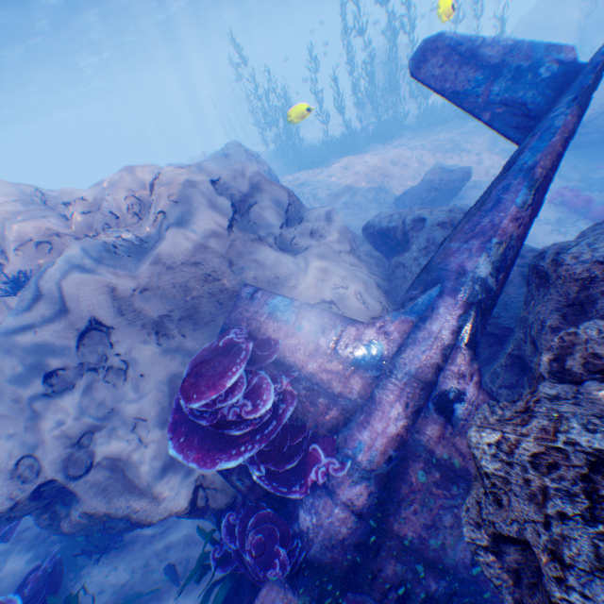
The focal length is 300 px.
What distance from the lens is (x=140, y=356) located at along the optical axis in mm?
4844

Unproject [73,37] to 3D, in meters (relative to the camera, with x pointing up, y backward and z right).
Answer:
(19.97, -22.78, -17.26)

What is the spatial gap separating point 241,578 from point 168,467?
1719 millimetres

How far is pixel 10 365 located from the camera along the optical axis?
460cm

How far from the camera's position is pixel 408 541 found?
3506 millimetres

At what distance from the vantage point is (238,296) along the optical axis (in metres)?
4.38

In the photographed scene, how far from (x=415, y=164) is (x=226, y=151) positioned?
8544mm

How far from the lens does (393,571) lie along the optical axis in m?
3.54

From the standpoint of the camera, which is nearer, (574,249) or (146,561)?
(574,249)

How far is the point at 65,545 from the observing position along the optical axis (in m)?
5.50

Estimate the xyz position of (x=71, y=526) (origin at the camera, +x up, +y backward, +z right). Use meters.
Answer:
(-3.48, -4.69, -3.58)

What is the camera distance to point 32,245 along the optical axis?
6715 millimetres

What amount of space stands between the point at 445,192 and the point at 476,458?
37.0 feet

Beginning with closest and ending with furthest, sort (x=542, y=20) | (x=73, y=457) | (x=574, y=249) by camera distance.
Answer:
1. (x=574, y=249)
2. (x=73, y=457)
3. (x=542, y=20)

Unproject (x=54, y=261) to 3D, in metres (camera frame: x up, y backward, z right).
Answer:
(0.65, -4.87, -4.00)

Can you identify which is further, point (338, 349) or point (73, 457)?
point (73, 457)

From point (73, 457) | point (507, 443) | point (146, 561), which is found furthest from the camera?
point (146, 561)

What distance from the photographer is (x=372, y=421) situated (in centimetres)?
352

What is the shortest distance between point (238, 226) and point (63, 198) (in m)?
4.81

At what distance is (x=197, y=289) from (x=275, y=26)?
61.5 m

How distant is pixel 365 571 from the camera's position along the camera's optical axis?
359 centimetres

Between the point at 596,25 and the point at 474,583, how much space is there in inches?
1342

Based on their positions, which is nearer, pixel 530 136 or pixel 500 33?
pixel 530 136
